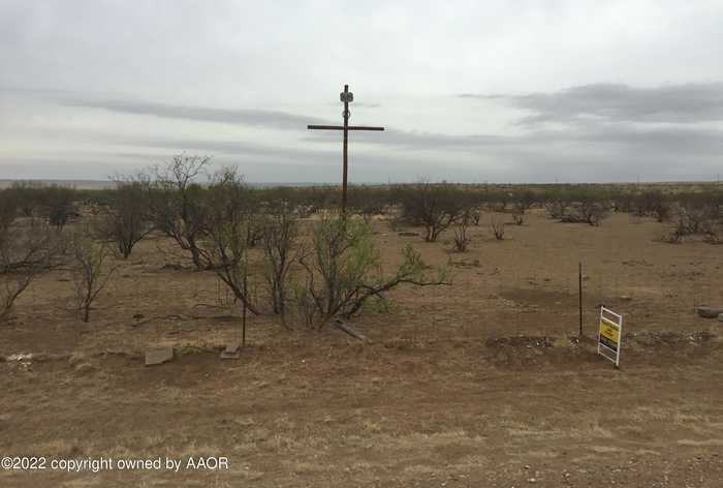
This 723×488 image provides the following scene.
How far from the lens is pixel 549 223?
109 ft

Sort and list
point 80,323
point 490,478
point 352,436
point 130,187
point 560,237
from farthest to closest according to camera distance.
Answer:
point 560,237, point 130,187, point 80,323, point 352,436, point 490,478

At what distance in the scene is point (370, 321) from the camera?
9148 mm

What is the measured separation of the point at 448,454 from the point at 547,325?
4944mm

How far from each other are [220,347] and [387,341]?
8.02ft

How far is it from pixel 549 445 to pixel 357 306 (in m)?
4.53

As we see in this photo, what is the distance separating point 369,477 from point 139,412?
2.78 m

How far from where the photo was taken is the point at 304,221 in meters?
22.7

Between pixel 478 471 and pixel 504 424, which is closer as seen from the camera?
pixel 478 471

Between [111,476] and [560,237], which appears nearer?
[111,476]

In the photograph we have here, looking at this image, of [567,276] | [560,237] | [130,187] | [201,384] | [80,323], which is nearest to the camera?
[201,384]

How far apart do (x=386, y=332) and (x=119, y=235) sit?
13.4 meters

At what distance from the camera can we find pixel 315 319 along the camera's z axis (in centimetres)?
880

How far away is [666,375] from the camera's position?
6.51 m

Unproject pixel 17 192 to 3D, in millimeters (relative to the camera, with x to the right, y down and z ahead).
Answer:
(-19932, -2958, 29172)

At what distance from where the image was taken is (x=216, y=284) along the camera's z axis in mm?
12852

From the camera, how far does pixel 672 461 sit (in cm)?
438

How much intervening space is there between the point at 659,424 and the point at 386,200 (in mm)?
39193

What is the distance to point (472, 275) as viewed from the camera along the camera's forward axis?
45.7ft

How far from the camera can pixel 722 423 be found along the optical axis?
16.9 feet

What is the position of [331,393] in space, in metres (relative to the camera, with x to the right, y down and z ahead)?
(-0.36, 1.75, 5.91)

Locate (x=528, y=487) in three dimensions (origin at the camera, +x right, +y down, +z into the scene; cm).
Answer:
(131, 190, 395)

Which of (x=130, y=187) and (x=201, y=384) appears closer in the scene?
(x=201, y=384)
